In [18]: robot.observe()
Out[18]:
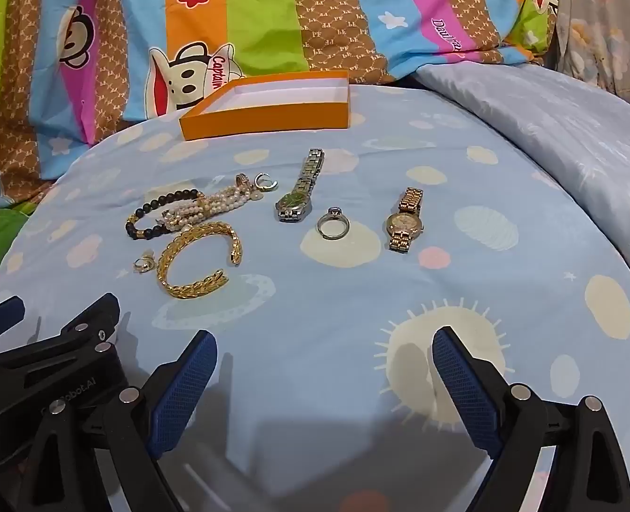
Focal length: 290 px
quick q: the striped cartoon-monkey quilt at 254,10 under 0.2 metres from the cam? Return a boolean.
False
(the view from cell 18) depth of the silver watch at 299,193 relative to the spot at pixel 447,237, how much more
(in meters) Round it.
0.04 metres
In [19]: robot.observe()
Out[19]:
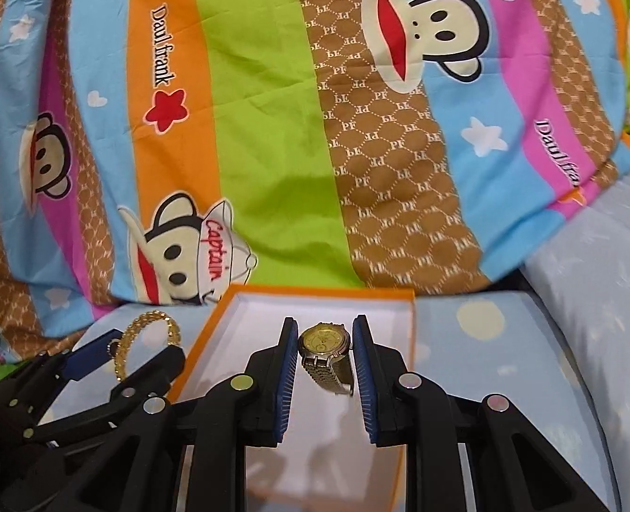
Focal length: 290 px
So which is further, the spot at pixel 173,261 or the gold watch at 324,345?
The spot at pixel 173,261
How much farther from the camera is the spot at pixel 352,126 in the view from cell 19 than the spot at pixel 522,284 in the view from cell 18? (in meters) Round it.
0.19 metres
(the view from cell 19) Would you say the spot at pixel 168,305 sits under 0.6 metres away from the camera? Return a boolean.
True
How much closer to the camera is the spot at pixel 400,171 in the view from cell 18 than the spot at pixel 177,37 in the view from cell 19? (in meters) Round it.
0.08 metres
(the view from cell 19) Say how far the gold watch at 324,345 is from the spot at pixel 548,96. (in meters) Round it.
0.50 metres
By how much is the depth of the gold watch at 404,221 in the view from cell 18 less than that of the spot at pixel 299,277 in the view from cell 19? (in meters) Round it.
0.18 metres
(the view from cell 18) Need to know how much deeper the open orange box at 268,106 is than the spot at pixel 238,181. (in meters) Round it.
0.06 metres
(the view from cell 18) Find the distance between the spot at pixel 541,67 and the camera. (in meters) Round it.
0.56 metres
